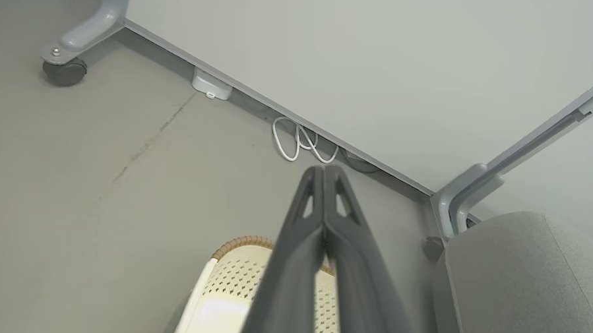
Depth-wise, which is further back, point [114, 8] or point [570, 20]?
Point [114, 8]
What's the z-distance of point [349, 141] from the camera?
852 mm
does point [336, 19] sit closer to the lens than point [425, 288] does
Yes
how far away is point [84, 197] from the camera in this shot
535 mm
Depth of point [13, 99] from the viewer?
572 mm
